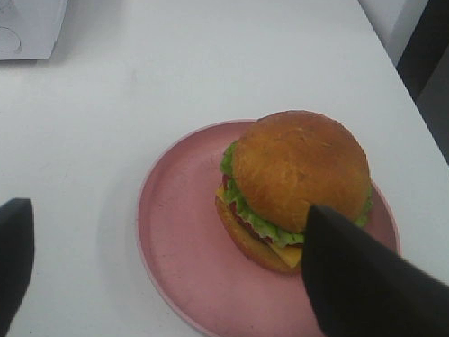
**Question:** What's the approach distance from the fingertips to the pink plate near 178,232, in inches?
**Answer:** The pink plate near 178,232: 8.6 inches.

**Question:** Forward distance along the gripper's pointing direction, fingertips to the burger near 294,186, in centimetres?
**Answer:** Estimated 16.7 centimetres.

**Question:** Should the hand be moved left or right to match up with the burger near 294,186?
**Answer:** Easy: right.

